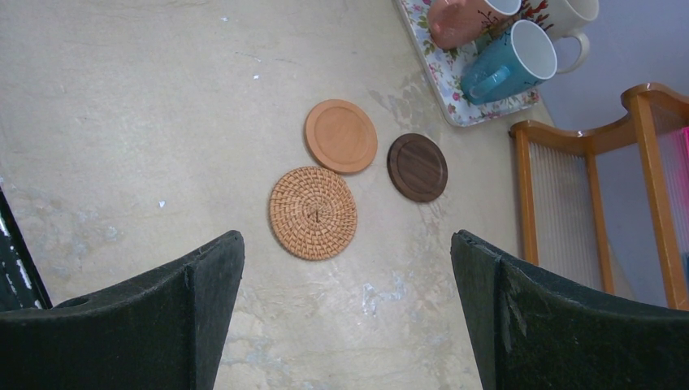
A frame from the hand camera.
Starting from the centre of the picture, which direction leads toward the light blue cup, right or left?
Right.
After spinning the image a half circle, would the light blue cup lie right or left of centre?
Left.
